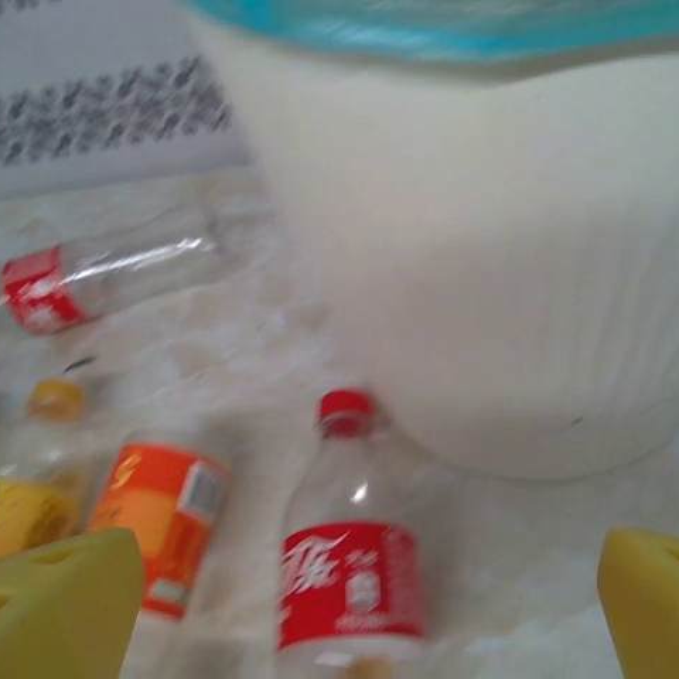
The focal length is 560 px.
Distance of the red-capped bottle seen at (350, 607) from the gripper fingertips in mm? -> 139 mm
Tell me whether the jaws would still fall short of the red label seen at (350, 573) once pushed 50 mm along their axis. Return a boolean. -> True
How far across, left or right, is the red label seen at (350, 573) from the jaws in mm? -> Left 7 mm
